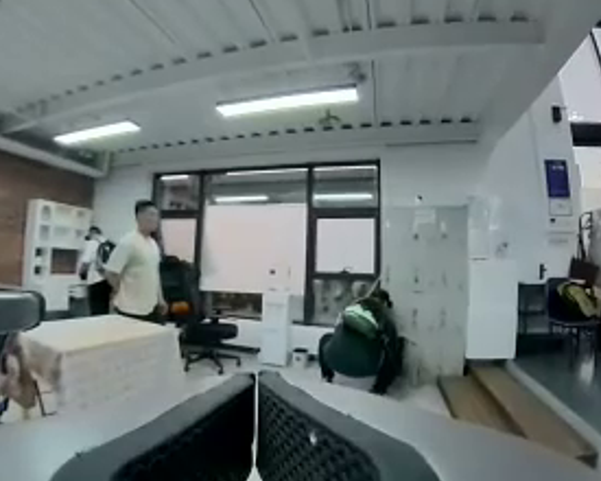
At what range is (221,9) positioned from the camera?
1.92 metres

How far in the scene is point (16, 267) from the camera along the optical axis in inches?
144.78

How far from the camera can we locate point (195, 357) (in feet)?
12.03

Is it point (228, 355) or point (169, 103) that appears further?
point (228, 355)

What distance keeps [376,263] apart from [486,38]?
9.474 ft

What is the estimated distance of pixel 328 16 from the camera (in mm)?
2035

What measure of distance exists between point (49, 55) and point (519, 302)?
529.5 cm

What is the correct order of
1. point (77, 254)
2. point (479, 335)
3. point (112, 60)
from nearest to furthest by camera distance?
point (112, 60) < point (479, 335) < point (77, 254)

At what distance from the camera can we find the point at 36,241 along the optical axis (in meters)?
3.81

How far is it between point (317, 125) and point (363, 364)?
9.333ft

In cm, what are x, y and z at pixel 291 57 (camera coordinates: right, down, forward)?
(-3.9, -136.8, 227.0)

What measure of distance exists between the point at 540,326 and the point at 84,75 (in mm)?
5470

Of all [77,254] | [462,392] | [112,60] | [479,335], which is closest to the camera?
[112,60]

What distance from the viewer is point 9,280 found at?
357.0 cm

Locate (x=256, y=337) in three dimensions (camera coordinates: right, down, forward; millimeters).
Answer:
(-558, 1294, 4272)

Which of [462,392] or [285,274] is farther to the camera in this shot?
[285,274]

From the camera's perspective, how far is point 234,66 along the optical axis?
2370mm

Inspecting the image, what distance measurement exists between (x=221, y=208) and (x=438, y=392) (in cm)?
368.2

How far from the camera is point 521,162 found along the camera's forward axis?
365.9cm

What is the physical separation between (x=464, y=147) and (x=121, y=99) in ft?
12.91

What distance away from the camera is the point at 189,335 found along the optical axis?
3.58 metres

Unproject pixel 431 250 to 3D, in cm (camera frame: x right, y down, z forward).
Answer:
(138.6, 11.2, 343.9)

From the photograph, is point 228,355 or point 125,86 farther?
point 228,355
